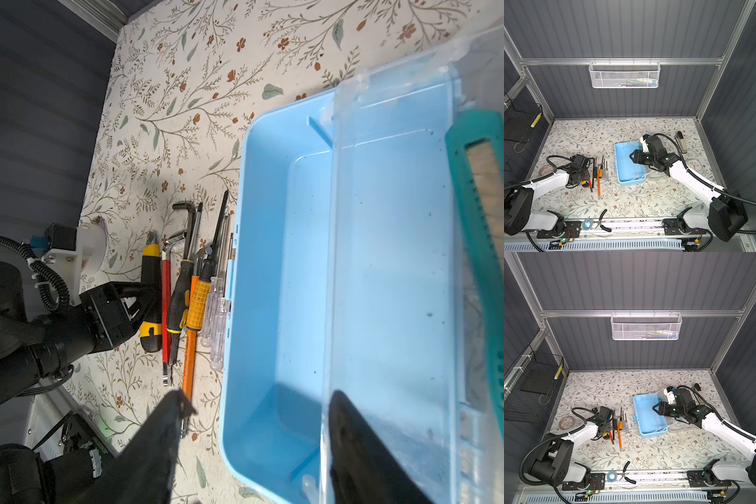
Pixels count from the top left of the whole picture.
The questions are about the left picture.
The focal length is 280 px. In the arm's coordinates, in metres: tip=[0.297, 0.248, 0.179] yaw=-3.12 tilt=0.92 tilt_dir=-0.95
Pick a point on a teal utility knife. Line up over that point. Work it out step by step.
Teal utility knife: at (499, 284)
Spot straight below the gripper: (378, 357)
Error right in the image ≈ 0.075 m
Error up in the image ≈ 0.039 m
Image right, in the arm's axes = (cos(yaw), sin(yaw)) = (cos(-3.12), sin(-3.12)) = (-1.000, -0.022)
Image up, in the arm's axes = (-sin(yaw), cos(yaw)) = (0.022, -1.000)
Move = error right * image right + error up * image up = 0.075 * (-1.000, -0.022) + 0.039 * (0.022, -1.000) = (-0.074, -0.041) m
Goal = tip + move = (0.297, 0.248) + (-0.074, -0.041) = (0.223, 0.207) m
Length of the move = sqrt((-0.074)^2 + (-0.041)^2) = 0.085 m
Already lined up (within 0.02 m)? 0.085 >= 0.02, so no
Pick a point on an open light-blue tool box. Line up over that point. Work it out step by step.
Open light-blue tool box: at (242, 218)
Spot straight below the gripper: (378, 357)
Error right in the image ≈ -0.080 m
Error up in the image ≈ 0.105 m
Image right, in the arm's axes = (cos(yaw), sin(yaw)) = (cos(-3.12), sin(-3.12)) = (-1.000, -0.022)
Image up, in the arm's axes = (-sin(yaw), cos(yaw)) = (0.022, -1.000)
Move = error right * image right + error up * image up = -0.080 * (-1.000, -0.022) + 0.105 * (0.022, -1.000) = (0.082, -0.103) m
Goal = tip + move = (0.297, 0.248) + (0.082, -0.103) = (0.379, 0.145) m
Length of the move = sqrt(0.082^2 + (-0.103)^2) = 0.132 m
Already lined up (within 0.02 m)? 0.132 >= 0.02, so no
